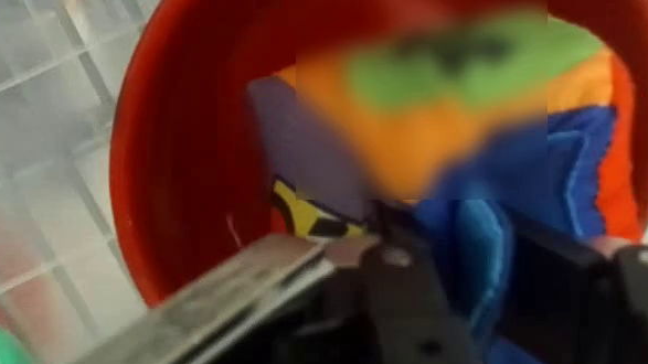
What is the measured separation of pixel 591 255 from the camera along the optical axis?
0.130 meters

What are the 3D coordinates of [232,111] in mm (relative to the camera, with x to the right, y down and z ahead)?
(-29, -22, 250)

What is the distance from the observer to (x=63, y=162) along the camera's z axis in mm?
254

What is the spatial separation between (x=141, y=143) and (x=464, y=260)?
9.7 centimetres

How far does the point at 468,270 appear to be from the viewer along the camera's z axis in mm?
144

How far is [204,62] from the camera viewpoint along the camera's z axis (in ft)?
0.767

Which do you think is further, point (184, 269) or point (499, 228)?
point (184, 269)

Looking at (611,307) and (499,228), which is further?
(499,228)

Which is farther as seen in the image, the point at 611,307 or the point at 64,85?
the point at 64,85

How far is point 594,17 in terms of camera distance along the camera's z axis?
0.215 metres

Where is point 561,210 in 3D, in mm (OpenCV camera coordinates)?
(44, 5, 152)

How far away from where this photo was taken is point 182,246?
0.227 m

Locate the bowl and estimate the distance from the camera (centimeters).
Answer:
(199, 74), 23.4 centimeters

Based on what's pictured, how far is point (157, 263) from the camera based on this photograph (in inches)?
8.23

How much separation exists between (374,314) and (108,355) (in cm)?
3.5

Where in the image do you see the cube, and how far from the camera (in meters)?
(432, 108), 0.155 meters

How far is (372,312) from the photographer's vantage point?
0.352 feet

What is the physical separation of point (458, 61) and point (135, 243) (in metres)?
0.091

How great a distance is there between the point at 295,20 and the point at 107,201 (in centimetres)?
8.5
